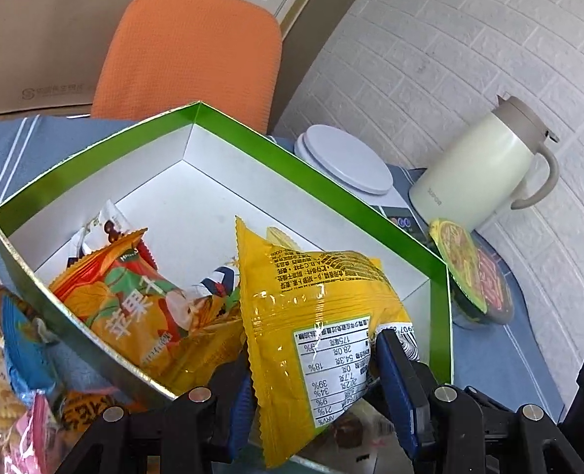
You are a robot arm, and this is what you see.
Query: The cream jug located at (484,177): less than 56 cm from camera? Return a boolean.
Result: True
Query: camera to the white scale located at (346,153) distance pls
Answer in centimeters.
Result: 39.6 cm.
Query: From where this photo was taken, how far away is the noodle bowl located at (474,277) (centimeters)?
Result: 31.7 cm.
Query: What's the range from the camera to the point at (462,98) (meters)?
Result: 0.509 m.
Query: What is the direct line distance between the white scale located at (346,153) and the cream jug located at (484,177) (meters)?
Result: 0.213 m.
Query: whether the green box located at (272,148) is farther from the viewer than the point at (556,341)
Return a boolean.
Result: False
